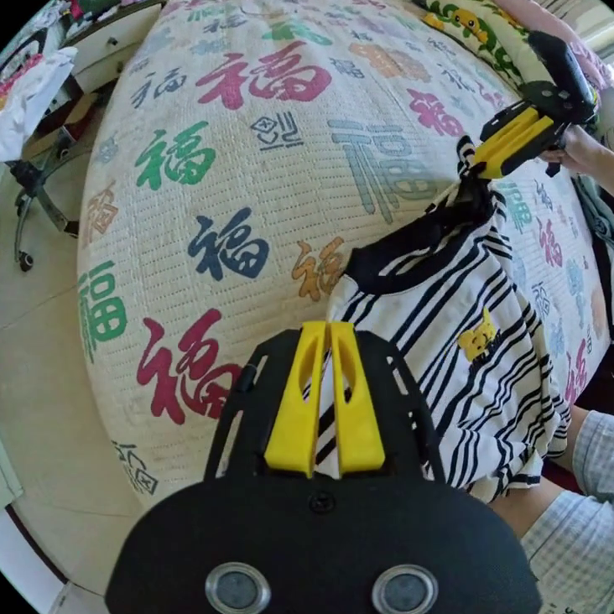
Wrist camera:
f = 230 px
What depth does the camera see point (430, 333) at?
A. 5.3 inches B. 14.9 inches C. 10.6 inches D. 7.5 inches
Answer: C.
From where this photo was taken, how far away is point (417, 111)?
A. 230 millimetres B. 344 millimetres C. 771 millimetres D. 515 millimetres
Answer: B.
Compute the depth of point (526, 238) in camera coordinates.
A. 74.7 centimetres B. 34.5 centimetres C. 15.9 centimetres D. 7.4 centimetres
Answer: B.
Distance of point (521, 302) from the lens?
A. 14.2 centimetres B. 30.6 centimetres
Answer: B.
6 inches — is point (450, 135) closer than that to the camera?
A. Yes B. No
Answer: B.
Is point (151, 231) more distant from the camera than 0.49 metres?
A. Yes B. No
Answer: B.
